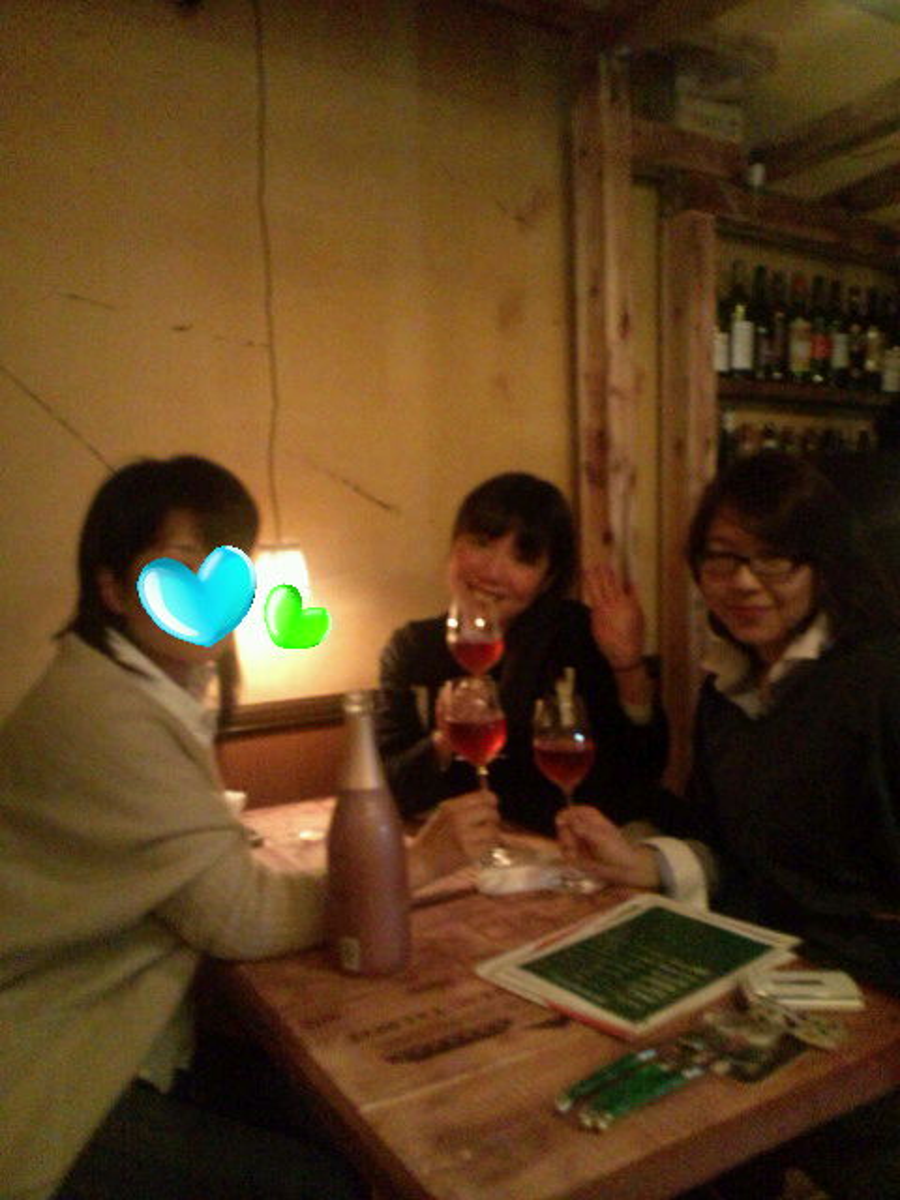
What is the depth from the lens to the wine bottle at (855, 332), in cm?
286.6
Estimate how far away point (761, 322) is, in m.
2.576
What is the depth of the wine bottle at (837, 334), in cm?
280.8
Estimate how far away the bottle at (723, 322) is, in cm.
251.4
